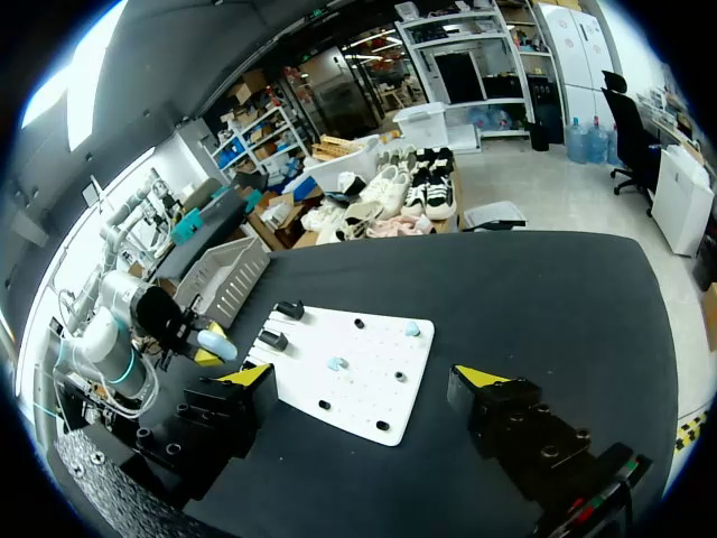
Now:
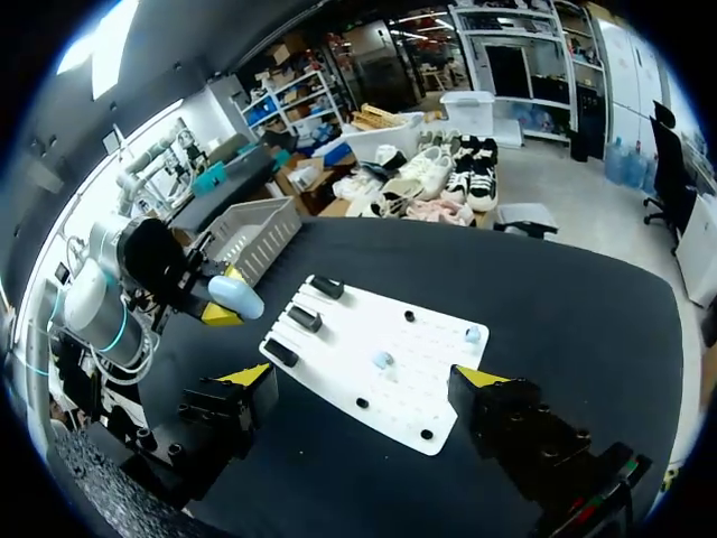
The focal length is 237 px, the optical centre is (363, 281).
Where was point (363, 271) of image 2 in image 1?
[323, 292]
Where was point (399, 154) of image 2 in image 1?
[357, 179]
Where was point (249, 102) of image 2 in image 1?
[217, 145]
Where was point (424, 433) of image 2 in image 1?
[379, 424]
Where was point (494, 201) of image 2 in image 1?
[452, 207]
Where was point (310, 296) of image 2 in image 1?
[278, 321]
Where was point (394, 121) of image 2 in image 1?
[351, 148]
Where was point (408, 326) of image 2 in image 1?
[359, 333]
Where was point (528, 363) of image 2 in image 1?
[477, 348]
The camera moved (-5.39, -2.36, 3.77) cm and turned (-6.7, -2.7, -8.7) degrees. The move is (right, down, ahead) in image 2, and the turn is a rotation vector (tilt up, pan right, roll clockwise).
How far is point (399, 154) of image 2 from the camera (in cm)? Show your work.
Same point in image 1: (357, 179)
Lens distortion: too large to triangulate
Depth by eye ~ 86.5 cm
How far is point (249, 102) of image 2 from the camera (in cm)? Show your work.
Same point in image 1: (217, 145)
Lens distortion: too large to triangulate
Depth by eye ~ 337.8 cm
